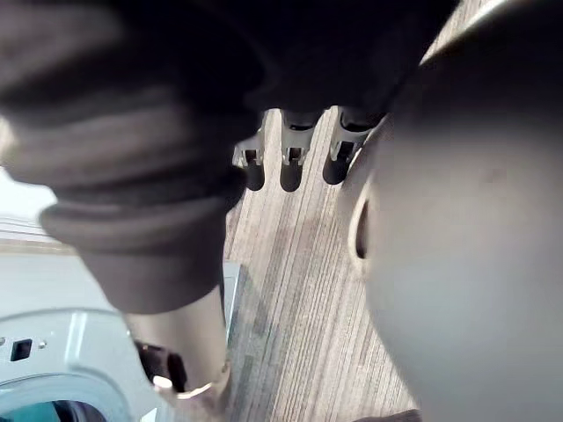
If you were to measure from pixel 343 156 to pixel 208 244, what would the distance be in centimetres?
10.3

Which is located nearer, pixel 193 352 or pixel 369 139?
pixel 193 352

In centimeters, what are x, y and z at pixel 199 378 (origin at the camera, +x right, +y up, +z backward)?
(-2.0, -4.3, -7.3)

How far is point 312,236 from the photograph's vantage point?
590 millimetres

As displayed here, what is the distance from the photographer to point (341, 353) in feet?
1.792

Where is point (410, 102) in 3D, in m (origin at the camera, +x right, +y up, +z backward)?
(0.036, 0.032, -0.070)

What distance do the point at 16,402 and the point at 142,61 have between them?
319mm

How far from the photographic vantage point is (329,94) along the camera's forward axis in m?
0.073

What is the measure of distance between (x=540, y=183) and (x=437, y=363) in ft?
0.145

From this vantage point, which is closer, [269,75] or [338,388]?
[269,75]

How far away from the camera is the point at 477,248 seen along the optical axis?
0.055 meters

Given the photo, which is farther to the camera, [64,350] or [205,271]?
[64,350]

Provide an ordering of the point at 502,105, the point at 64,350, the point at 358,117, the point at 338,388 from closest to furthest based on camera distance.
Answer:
the point at 502,105 < the point at 358,117 < the point at 64,350 < the point at 338,388

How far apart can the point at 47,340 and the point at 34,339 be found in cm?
1.1

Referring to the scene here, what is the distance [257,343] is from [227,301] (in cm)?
12.6

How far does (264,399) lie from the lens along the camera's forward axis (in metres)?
0.580

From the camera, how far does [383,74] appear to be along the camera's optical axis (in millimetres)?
70

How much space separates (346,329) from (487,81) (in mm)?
563

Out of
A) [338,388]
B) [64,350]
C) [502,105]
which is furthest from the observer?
[338,388]

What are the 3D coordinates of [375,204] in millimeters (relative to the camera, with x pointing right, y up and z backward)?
(31, 5, -80)

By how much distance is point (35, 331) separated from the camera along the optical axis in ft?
0.728

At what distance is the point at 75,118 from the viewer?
43mm

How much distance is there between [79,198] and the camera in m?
0.048
